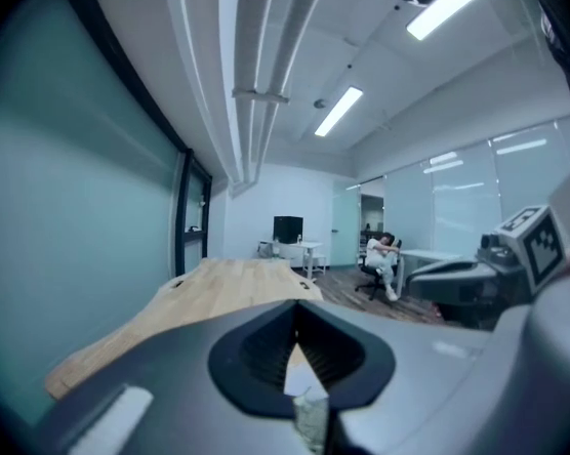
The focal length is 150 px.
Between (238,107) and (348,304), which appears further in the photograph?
(348,304)

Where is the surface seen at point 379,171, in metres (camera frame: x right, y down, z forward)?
(2.553, -1.515, 3.608)

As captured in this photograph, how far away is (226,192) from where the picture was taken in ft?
8.256

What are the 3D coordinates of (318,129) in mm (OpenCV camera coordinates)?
(656, -1978, 2748)

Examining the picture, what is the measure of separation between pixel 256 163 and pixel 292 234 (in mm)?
1438

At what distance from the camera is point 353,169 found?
15.033 feet

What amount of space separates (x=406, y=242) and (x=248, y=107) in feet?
11.958

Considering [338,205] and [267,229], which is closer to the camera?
[267,229]

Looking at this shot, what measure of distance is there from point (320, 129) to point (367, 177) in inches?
88.81

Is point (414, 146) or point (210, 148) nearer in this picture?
point (210, 148)

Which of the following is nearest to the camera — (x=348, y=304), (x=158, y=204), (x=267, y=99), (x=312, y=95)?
(x=267, y=99)

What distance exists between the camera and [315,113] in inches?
114.36

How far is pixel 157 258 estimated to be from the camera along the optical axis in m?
1.117

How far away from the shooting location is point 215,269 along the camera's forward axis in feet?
3.527

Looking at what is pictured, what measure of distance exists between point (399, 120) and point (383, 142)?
2.383ft

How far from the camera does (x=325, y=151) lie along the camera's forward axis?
14.041 feet

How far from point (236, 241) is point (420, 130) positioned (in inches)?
190.15

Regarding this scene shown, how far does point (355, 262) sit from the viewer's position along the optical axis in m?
4.412

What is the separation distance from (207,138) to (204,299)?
4.333 feet

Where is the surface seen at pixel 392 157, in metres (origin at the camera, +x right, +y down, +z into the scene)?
(2.660, -1.758, 3.151)

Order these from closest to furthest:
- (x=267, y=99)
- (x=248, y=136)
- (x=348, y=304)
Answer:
1. (x=267, y=99)
2. (x=248, y=136)
3. (x=348, y=304)

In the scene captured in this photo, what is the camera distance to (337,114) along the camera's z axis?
219.0 centimetres

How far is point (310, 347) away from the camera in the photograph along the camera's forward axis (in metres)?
0.090
